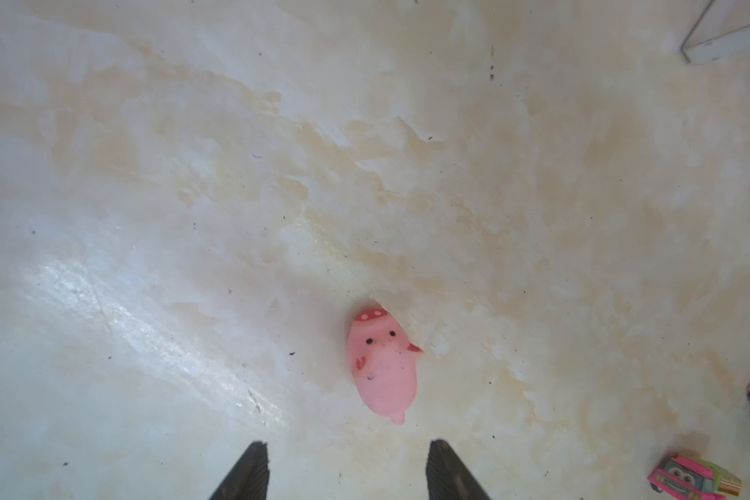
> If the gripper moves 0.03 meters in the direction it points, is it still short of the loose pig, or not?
Yes
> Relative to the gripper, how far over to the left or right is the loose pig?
Right: 0.018 meters
